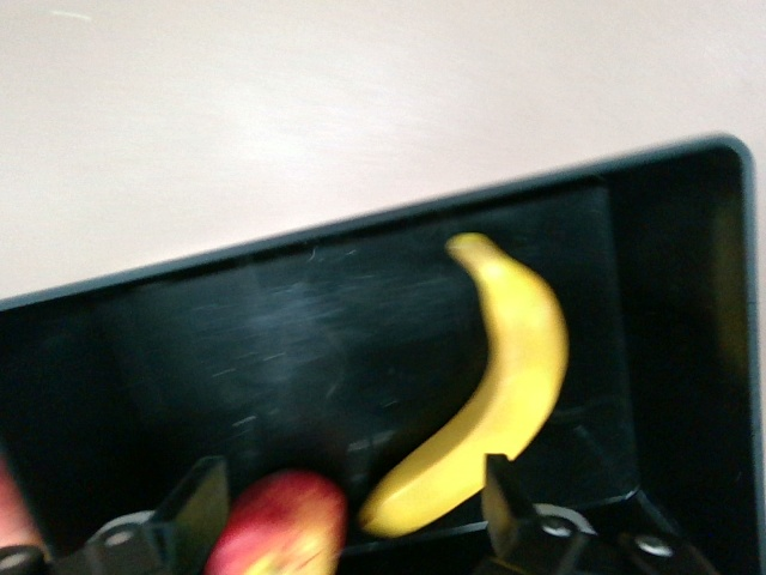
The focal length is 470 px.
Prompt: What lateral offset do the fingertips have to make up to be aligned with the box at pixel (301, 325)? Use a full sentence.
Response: The horizontal offset in the image from the tool tip to the box at pixel (301, 325) is 4.3 centimeters left.

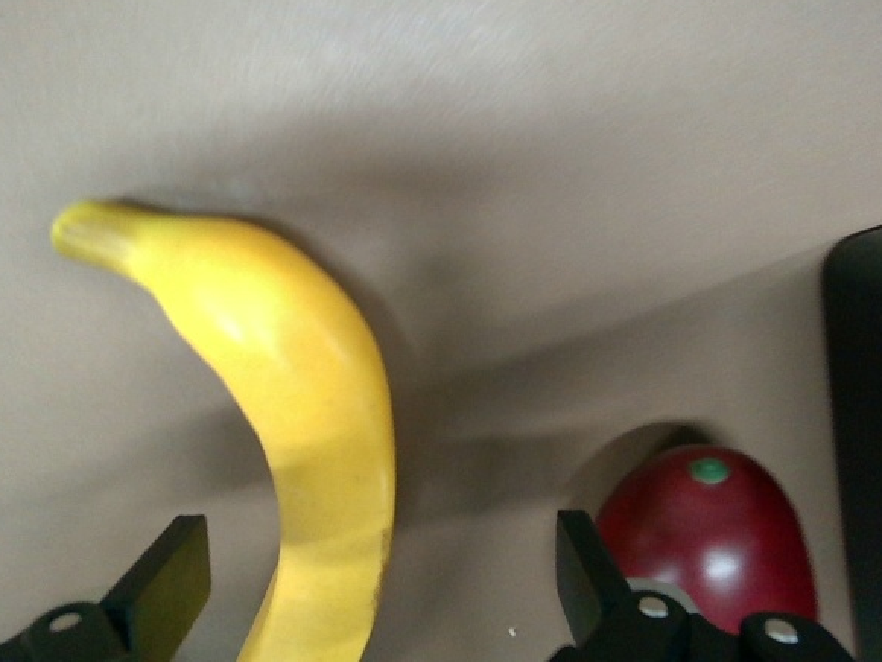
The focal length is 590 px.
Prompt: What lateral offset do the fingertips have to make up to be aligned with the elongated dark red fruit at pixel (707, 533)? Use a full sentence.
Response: The horizontal offset in the image from the tool tip to the elongated dark red fruit at pixel (707, 533) is 8.4 centimeters right.

